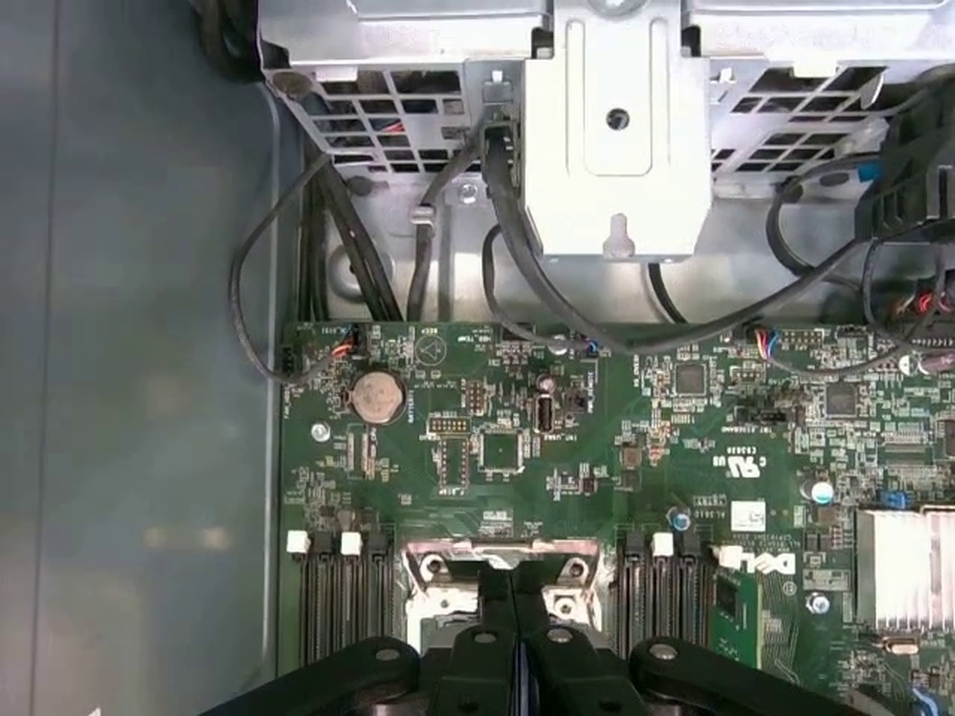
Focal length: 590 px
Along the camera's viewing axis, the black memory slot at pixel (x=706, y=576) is 22.2 cm out.
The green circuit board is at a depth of 23.5 cm.
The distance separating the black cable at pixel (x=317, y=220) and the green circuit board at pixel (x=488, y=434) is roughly 11.7 cm.
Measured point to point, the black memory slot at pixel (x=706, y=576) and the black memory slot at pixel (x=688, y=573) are 0.6 cm apart.
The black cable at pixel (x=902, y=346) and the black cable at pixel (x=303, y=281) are 23.4 cm apart.
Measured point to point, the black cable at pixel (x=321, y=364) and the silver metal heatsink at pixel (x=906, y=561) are 22.8 cm apart.
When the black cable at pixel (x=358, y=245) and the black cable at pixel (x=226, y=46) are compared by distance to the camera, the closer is the black cable at pixel (x=226, y=46).
